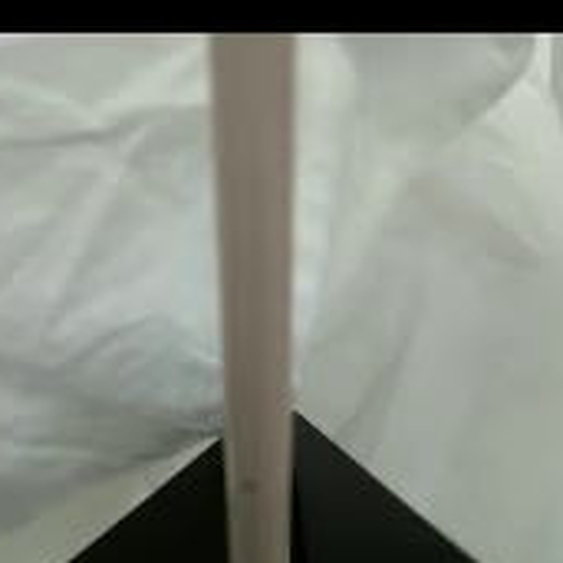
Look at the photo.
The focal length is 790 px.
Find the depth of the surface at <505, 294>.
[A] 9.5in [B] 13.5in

[B] 13.5in

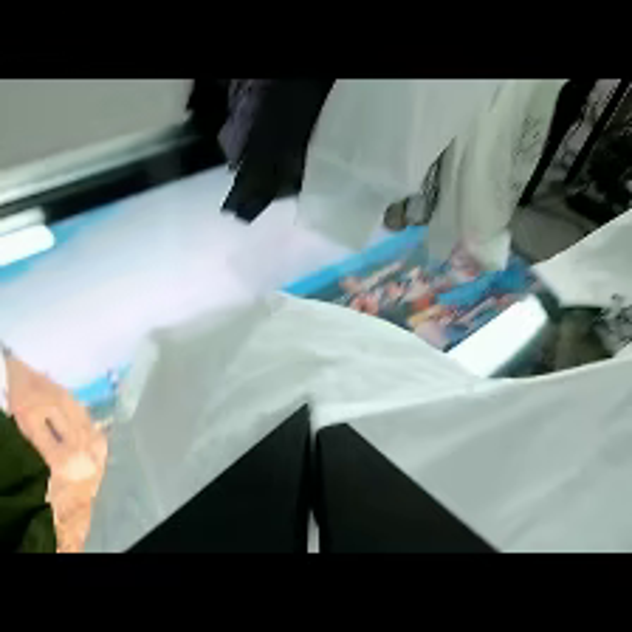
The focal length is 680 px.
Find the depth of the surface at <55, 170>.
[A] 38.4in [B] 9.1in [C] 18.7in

[A] 38.4in

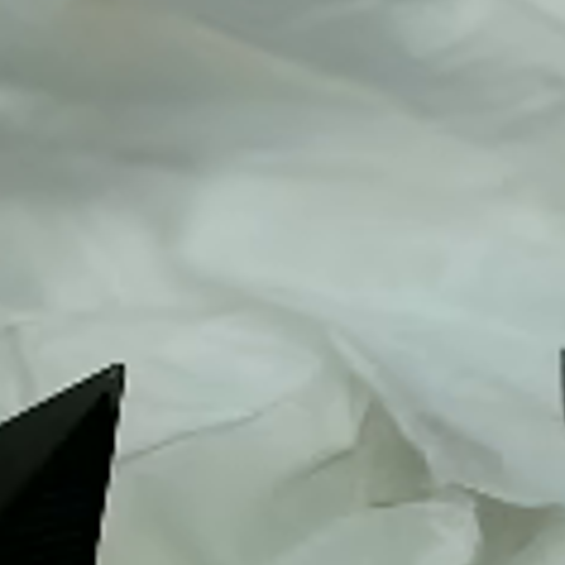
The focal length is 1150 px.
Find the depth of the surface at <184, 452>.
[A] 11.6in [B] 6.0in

[A] 11.6in

